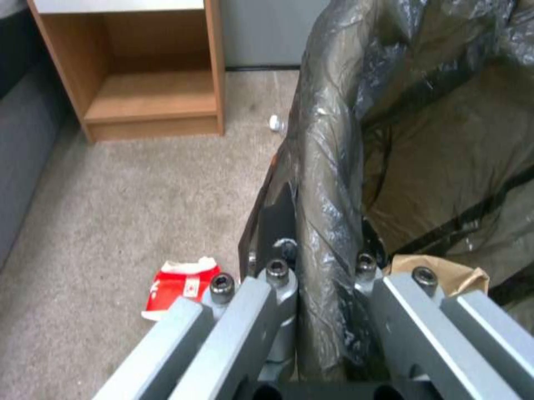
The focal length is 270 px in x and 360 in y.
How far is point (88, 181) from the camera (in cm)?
68.6
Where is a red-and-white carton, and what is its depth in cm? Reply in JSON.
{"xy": [177, 281], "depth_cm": 50.1}
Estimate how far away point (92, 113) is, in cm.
73.9
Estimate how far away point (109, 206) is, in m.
0.641
